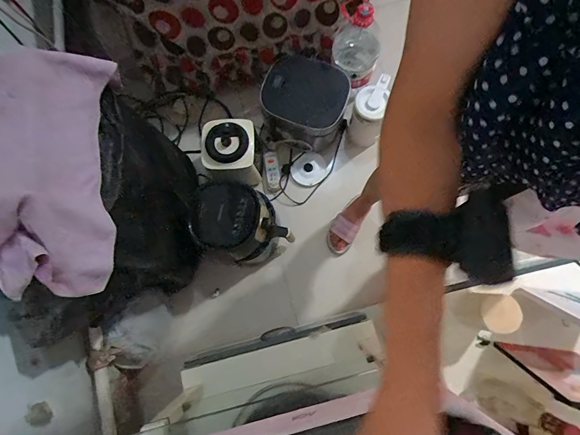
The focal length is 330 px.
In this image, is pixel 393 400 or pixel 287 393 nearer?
pixel 393 400

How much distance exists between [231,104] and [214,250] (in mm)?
605

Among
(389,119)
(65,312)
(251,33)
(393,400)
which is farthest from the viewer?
(251,33)

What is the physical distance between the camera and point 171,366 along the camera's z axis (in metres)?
1.083

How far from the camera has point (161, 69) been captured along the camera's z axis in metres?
1.149

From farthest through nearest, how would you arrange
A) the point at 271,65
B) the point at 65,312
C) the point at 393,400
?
1. the point at 271,65
2. the point at 65,312
3. the point at 393,400

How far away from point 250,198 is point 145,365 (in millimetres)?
629

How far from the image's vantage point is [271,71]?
111.7 cm

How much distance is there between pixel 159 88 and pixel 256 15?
45.7 cm

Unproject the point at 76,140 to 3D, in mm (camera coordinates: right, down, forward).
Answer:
(-420, -152, 652)

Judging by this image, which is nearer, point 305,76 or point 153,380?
point 153,380

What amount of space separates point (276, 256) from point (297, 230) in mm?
136

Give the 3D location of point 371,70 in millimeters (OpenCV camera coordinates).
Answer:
(286, -520, 1169)

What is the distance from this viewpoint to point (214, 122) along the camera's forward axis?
1.101 metres

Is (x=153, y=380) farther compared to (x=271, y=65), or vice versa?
(x=271, y=65)

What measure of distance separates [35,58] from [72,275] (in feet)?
1.303

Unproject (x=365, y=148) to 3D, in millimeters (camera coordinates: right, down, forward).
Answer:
(282, -258, 1243)

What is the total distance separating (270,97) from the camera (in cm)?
117.3

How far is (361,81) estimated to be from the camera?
1193 mm

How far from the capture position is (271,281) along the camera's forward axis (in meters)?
1.180

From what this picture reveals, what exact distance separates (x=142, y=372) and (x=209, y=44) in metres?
1.076

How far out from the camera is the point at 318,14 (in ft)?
3.390

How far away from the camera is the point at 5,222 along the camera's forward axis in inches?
22.65
